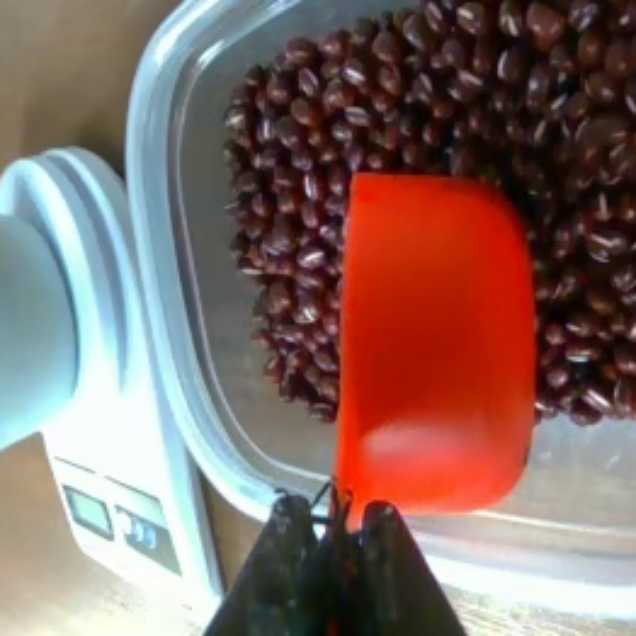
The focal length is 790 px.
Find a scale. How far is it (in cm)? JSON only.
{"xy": [127, 481], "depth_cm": 36.8}
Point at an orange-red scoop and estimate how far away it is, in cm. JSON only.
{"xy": [435, 421], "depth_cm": 10.8}
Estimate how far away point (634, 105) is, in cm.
12.8
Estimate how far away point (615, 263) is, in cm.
13.4
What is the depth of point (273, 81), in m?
0.184
